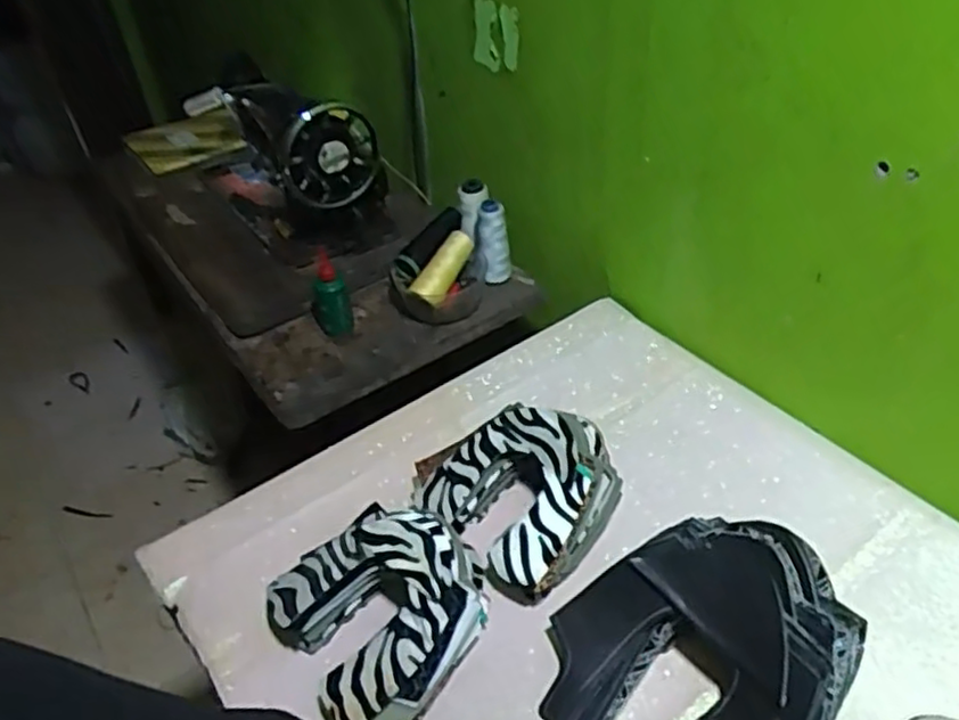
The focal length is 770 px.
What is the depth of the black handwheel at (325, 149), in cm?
98.9
